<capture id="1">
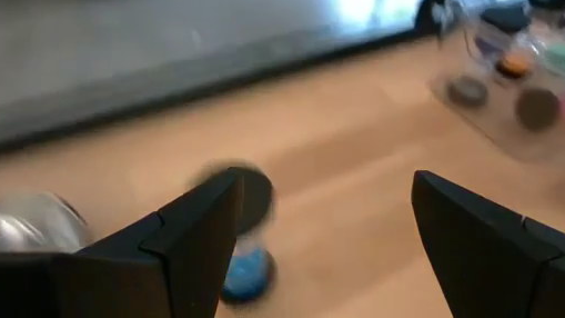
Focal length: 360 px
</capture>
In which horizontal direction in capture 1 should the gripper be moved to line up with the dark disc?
right
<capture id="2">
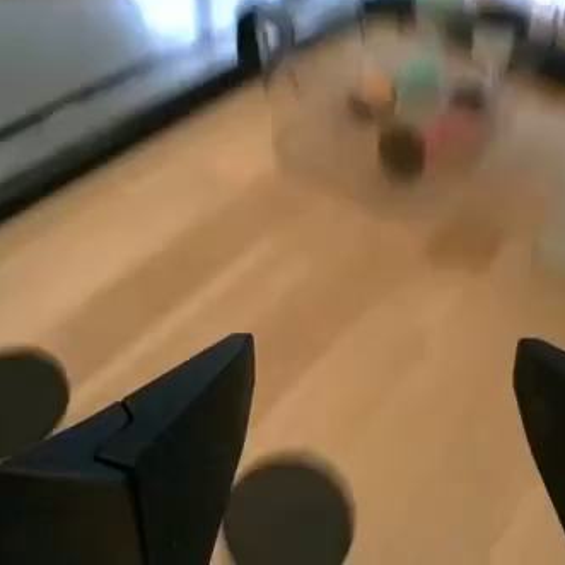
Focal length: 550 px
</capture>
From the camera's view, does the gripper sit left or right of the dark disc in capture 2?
right
